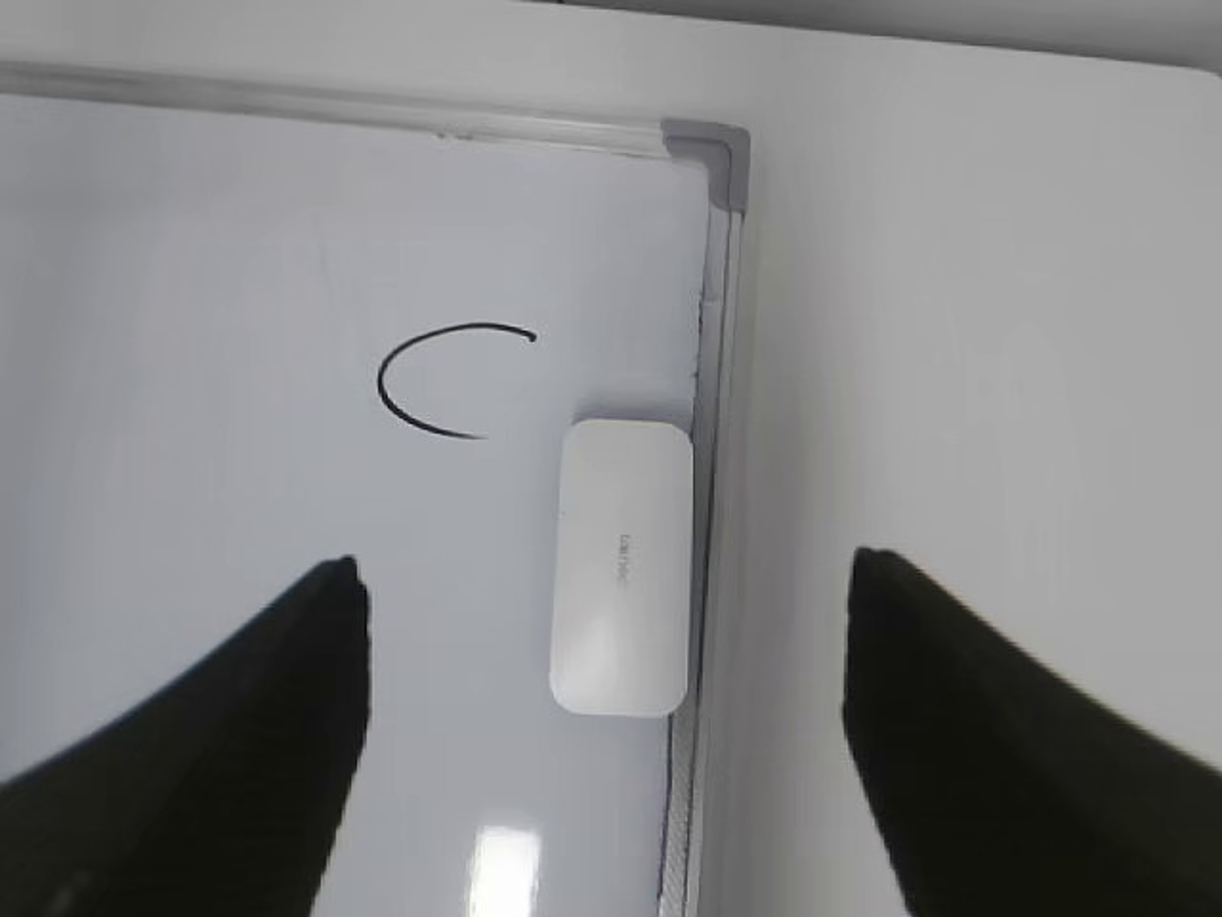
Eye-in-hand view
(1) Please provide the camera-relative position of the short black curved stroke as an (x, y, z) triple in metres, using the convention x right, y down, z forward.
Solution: (-0.072, -0.050, 0.474)
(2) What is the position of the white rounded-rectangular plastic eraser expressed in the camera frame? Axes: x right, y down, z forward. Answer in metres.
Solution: (0.003, 0.089, 0.444)
